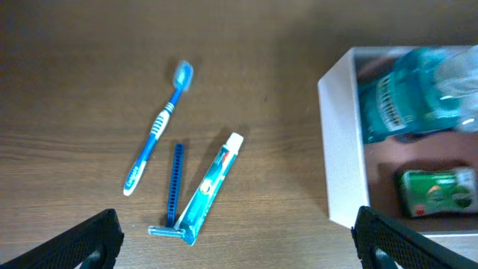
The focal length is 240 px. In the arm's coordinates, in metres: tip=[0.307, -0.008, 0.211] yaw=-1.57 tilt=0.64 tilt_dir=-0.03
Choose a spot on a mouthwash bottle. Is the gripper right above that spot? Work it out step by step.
Mouthwash bottle: pixel (407, 104)
Where the gripper would land: (233, 191)
Gap right in the picture: about 0.158 m
Gap up in the picture: about 0.085 m
Picture right, in the arm's axes = (cos(yaw), sin(yaw)) = (cos(-1.57), sin(-1.57)) = (0.001, -1.000)
Picture up, in the arm's axes = (-sin(yaw), cos(yaw)) = (1.000, 0.001)
Move = gap right * picture right + gap up * picture up = 0.158 * (0.001, -1.000) + 0.085 * (1.000, 0.001) = (0.085, -0.158) m
Goal = tip + move = (0.307, -0.008) + (0.085, -0.158) = (0.392, -0.166) m
Length of the move = sqrt(0.085^2 + (-0.158)^2) = 0.179 m
Lined up (within 0.02 m)? 0.179 >= 0.02, so no
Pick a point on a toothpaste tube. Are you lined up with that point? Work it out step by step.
Toothpaste tube: pixel (190, 221)
Where the gripper would land: (233, 191)
Gap right in the picture: about -0.053 m
Gap up in the picture: about -0.036 m
Picture right, in the arm's axes = (cos(yaw), sin(yaw)) = (cos(-1.57), sin(-1.57)) = (0.001, -1.000)
Picture up, in the arm's axes = (-sin(yaw), cos(yaw)) = (1.000, 0.001)
Move = gap right * picture right + gap up * picture up = -0.053 * (0.001, -1.000) + (-0.036) * (1.000, 0.001) = (-0.036, 0.053) m
Goal = tip + move = (0.307, -0.008) + (-0.036, 0.053) = (0.271, 0.045) m
Length of the move = sqrt((-0.036)^2 + 0.053^2) = 0.064 m
Lined up (within 0.02 m)? 0.064 >= 0.02, so no
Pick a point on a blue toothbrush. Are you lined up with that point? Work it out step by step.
Blue toothbrush: pixel (183, 75)
Where the gripper would land: (233, 191)
Gap right in the picture: about -0.068 m
Gap up in the picture: about 0.149 m
Picture right, in the arm's axes = (cos(yaw), sin(yaw)) = (cos(-1.57), sin(-1.57)) = (0.001, -1.000)
Picture up, in the arm's axes = (-sin(yaw), cos(yaw)) = (1.000, 0.001)
Move = gap right * picture right + gap up * picture up = -0.068 * (0.001, -1.000) + 0.149 * (1.000, 0.001) = (0.149, 0.068) m
Goal = tip + move = (0.307, -0.008) + (0.149, 0.068) = (0.456, 0.060) m
Length of the move = sqrt(0.149^2 + 0.068^2) = 0.164 m
Lined up (within 0.02 m)? 0.164 >= 0.02, so no
